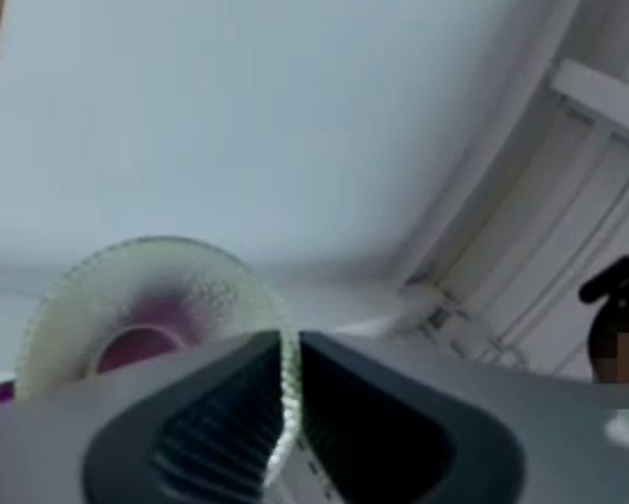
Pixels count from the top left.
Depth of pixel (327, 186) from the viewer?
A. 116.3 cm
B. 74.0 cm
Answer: A. 116.3 cm
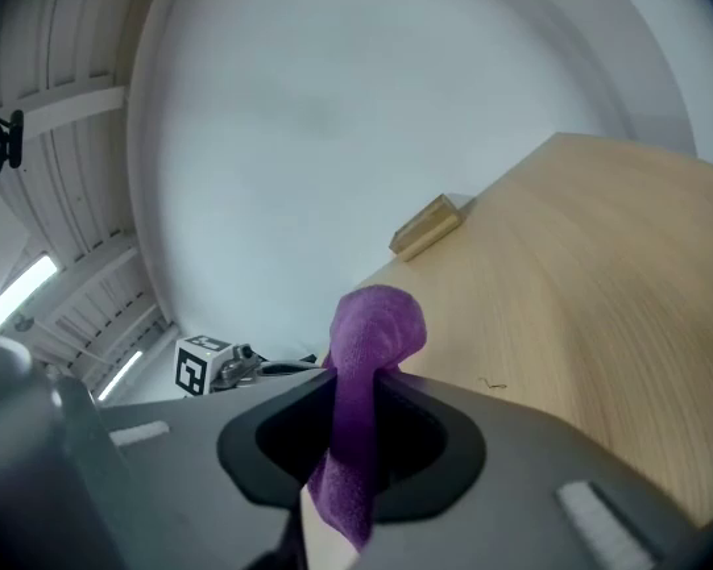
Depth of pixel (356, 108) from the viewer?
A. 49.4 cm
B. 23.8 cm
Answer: A. 49.4 cm
